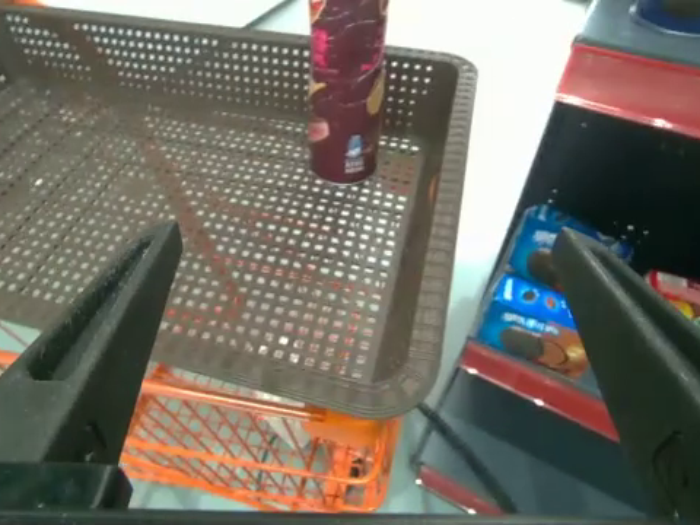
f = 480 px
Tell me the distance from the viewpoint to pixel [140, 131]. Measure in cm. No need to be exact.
It's about 49 cm away.
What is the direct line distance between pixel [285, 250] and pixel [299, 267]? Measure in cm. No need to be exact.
Just about 2 cm.
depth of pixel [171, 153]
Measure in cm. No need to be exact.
Pixel [171, 153] sits about 47 cm away.
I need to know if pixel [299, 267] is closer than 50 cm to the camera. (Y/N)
Y
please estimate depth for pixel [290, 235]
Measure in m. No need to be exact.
0.40 m from the camera.
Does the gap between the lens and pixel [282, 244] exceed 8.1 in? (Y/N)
Y
